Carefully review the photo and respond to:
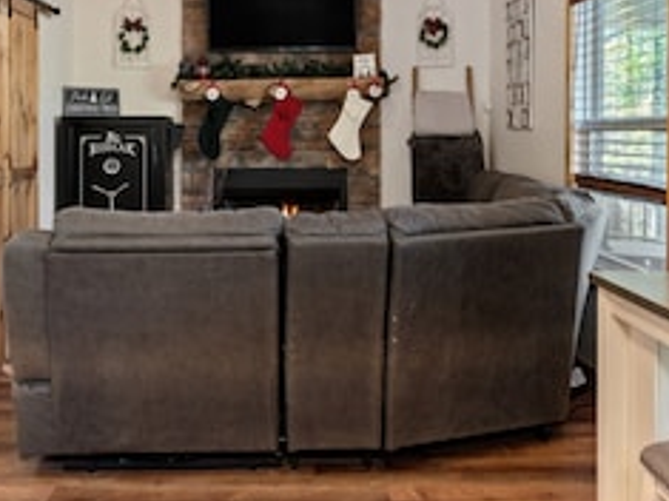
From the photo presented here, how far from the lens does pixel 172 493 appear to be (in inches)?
117

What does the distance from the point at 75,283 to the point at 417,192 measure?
12.3ft

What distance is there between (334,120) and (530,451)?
3.44 metres

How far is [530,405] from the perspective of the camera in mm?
3379

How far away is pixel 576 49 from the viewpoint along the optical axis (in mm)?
4616

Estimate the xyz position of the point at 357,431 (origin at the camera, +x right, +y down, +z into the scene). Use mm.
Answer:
(71, 627, 3153)

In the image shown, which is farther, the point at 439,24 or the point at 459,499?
the point at 439,24

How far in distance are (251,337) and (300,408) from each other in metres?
0.32

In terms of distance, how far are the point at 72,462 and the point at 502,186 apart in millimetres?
2897

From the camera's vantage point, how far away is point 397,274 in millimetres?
3015

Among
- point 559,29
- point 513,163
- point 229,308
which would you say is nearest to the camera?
point 229,308

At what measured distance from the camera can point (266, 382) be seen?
3067 millimetres

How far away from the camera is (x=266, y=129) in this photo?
620 centimetres

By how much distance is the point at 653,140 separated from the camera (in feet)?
12.4

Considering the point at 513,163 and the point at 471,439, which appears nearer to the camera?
the point at 471,439

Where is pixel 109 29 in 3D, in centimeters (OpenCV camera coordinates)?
(-169, -166, 613)

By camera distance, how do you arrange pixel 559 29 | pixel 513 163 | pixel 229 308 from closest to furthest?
pixel 229 308 < pixel 559 29 < pixel 513 163

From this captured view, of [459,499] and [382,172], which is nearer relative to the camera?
[459,499]

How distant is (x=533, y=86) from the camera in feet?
17.7

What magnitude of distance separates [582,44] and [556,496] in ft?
8.29

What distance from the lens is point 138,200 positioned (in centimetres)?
598

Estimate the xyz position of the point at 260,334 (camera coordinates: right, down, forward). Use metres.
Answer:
(-0.26, 0.28, 3.02)

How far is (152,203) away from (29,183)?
110cm
